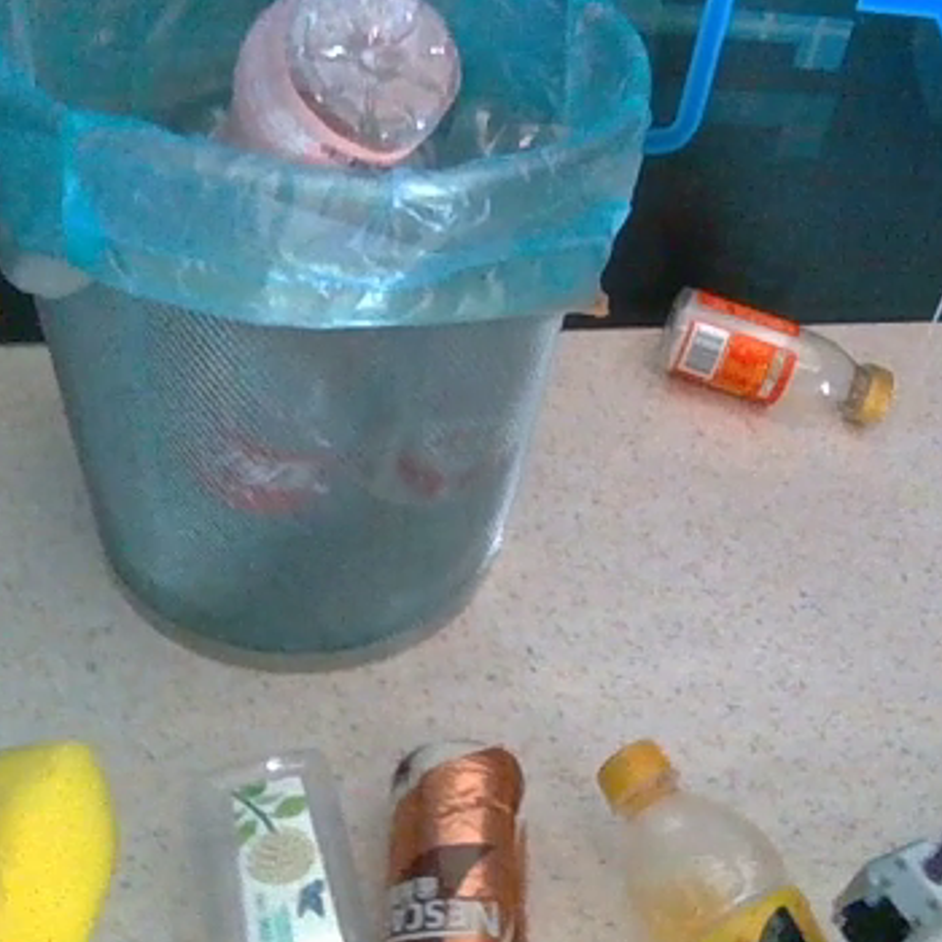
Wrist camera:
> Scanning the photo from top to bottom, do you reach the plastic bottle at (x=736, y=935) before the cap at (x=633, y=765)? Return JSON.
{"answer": "no"}
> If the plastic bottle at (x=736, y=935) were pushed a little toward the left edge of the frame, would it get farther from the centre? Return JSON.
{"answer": "no"}
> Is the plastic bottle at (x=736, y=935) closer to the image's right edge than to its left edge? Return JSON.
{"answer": "yes"}
